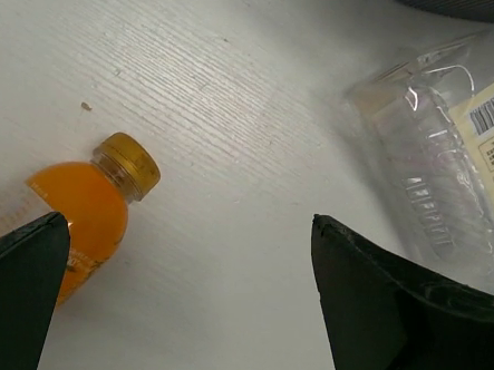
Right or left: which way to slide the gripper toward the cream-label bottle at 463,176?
right

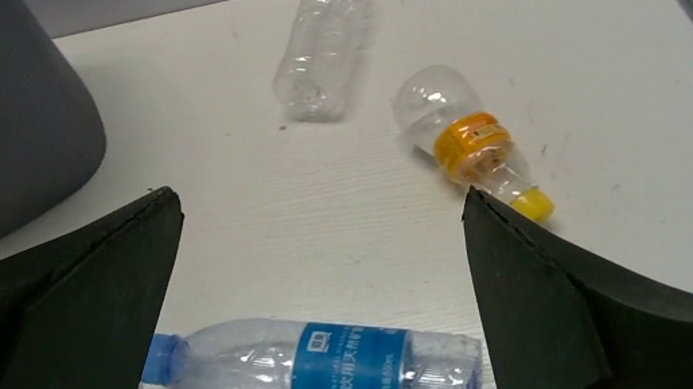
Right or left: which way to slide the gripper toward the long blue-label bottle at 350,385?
right

